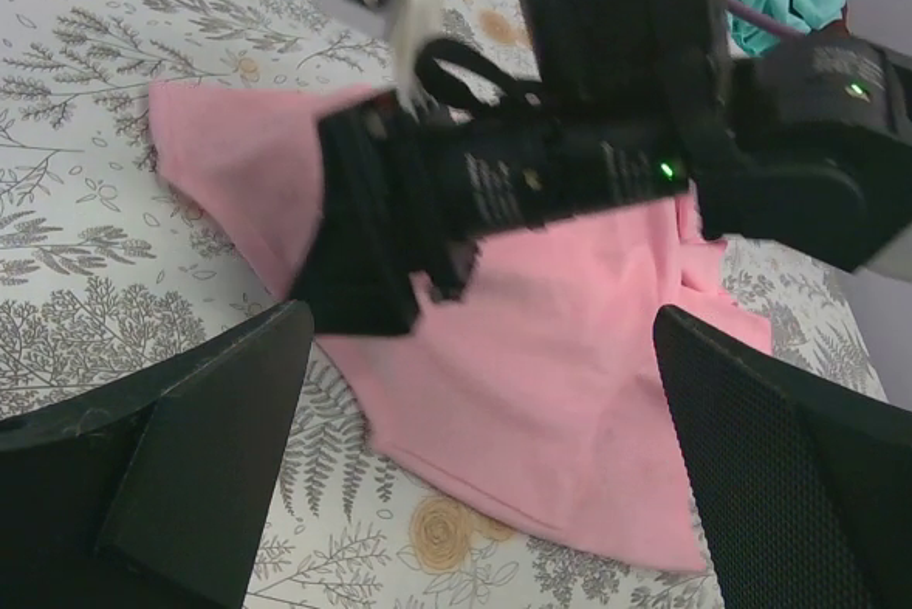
Does the TCP fall short of the pink cloth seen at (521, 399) after 20 centimetres along its heading?
no
need to line the fingers up with the pink cloth, which way, left or right?
right
